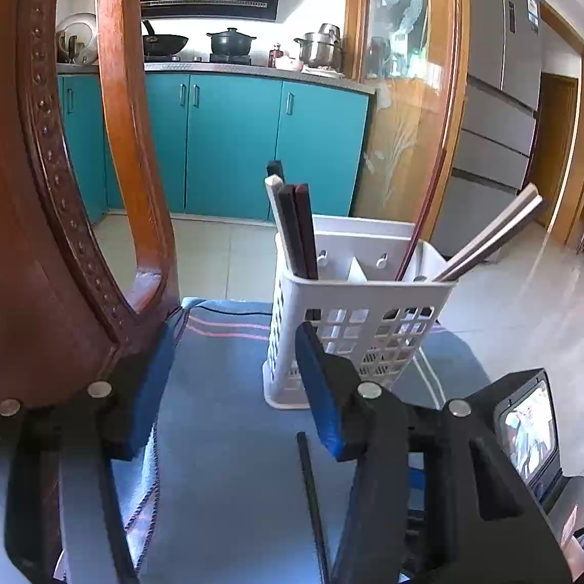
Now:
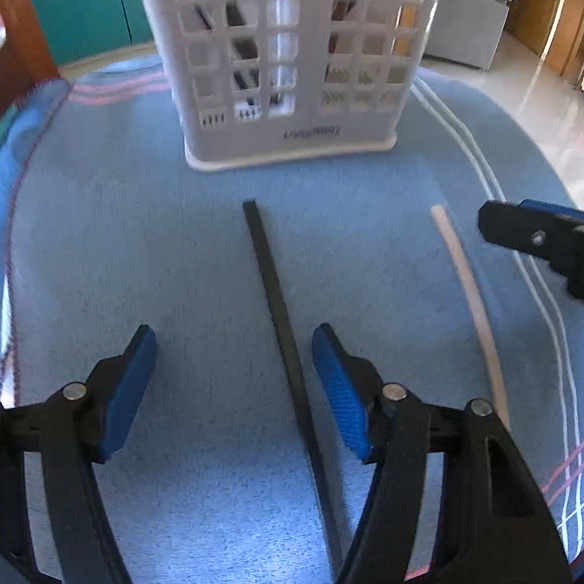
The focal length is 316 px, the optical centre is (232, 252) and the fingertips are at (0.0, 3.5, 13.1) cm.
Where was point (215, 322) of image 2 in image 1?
[275, 504]
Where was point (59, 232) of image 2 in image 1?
[185, 430]
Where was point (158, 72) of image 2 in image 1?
[246, 320]
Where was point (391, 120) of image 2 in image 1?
[390, 385]
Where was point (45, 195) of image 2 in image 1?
[174, 404]
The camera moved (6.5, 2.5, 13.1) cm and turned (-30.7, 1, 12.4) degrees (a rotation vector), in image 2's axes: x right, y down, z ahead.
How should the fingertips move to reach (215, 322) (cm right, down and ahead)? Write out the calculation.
In image 1: (275, 504)
Lens distortion: too large to triangulate
Depth ≈ 12.8 cm
Right of the camera = (x − centre x) × depth ÷ focal length = (215 − 232) × 12.8 ÷ 316 = -0.7 cm
Down from the camera = (y − centre y) × depth ÷ focal length = (322 − 252) × 12.8 ÷ 316 = 2.8 cm
Offset = (right, down, depth) − fingertips = (-0.7, 2.8, 12.8) − (0.0, 3.5, 13.1) = (-0.7, -0.7, -0.3) cm
Between the fingers? yes
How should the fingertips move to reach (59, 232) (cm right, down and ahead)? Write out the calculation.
In image 1: (185, 430)
Lens distortion: too large to triangulate
Depth ≈ 14.9 cm
Right of the camera ≈ -9.1 cm
Down from the camera ≈ -1.0 cm
Offset = (right, down, depth) − fingertips = (-9.1, -1.0, 14.9) − (0.0, 3.5, 13.1) = (-9.1, -4.5, 1.8) cm
Between the fingers? no
